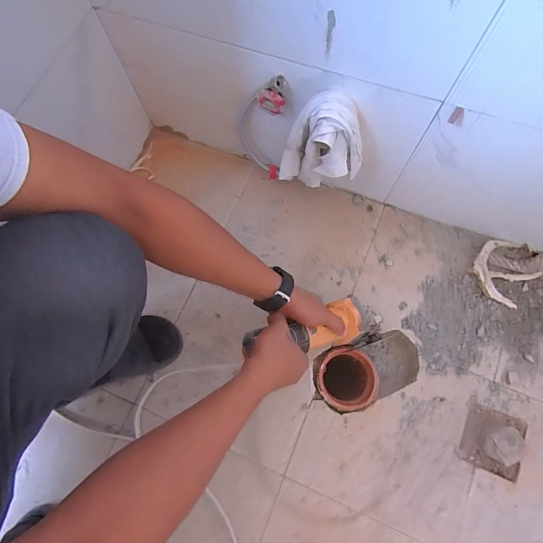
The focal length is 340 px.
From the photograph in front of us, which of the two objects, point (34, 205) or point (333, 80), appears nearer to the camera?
point (34, 205)

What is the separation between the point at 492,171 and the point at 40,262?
636mm

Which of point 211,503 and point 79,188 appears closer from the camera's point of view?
point 79,188

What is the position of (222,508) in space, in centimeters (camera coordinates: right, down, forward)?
(-8.6, 41.0, 58.7)

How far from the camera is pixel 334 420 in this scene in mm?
622

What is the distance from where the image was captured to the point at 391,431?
61.9cm

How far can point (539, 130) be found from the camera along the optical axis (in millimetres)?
461

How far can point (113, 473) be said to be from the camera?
0.311 meters

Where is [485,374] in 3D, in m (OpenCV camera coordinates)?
(0.410, 0.197, 0.650)

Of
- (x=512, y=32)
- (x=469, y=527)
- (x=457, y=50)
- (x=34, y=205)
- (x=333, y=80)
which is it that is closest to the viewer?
(x=34, y=205)

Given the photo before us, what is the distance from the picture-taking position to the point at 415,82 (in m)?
0.463

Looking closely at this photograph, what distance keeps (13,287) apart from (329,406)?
21.26 inches

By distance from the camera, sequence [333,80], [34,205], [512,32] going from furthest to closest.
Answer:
[333,80] → [512,32] → [34,205]

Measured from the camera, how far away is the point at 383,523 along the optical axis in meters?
0.577

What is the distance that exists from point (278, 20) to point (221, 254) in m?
0.322

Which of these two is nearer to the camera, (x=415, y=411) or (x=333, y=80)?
(x=333, y=80)

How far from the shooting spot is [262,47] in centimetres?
50.0

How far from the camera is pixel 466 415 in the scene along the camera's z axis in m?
0.631

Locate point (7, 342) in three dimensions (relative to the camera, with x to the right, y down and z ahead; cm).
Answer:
(-20.8, 5.6, 26.7)

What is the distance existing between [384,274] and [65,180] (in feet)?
1.941

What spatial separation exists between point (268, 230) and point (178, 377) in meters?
0.349

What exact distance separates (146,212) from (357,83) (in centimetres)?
36.3

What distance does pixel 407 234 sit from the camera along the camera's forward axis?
2.382 feet
